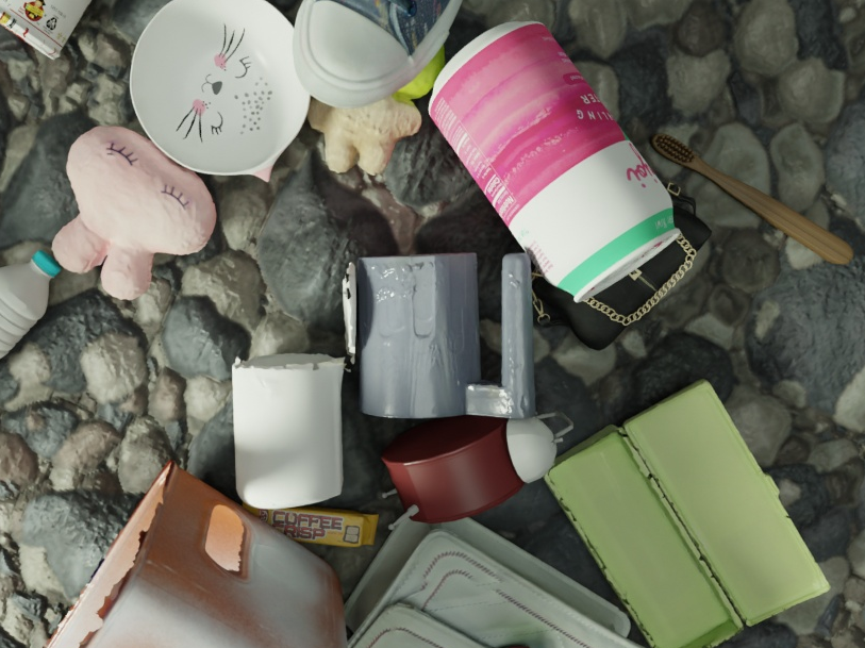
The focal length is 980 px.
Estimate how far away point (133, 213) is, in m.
0.626
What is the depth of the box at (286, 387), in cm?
66.5
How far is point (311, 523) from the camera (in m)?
0.697
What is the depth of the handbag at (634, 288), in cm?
67.0
